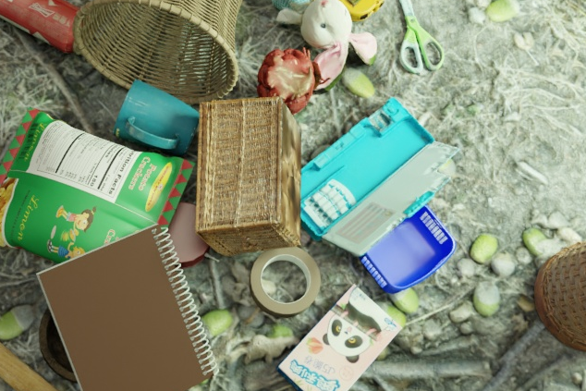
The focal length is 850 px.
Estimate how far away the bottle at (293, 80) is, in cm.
118.6
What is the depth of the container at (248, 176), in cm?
111.8
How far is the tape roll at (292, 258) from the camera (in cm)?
113.7
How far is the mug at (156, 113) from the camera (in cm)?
115.8
